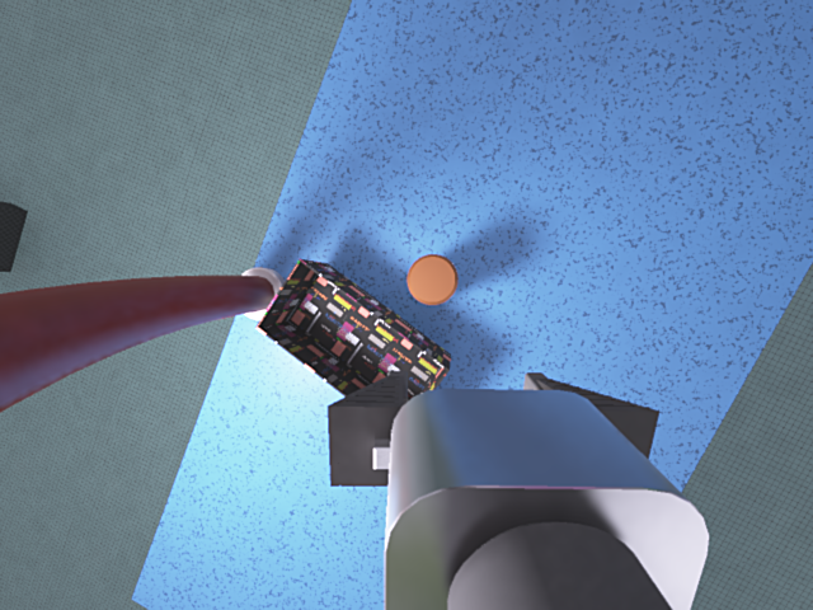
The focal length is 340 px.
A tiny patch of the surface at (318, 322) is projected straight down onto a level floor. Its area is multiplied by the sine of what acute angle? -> 90°
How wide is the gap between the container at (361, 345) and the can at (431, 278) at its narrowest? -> 52 millimeters
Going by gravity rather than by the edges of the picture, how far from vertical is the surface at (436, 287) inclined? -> 90°
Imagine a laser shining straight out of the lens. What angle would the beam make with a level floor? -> 81°
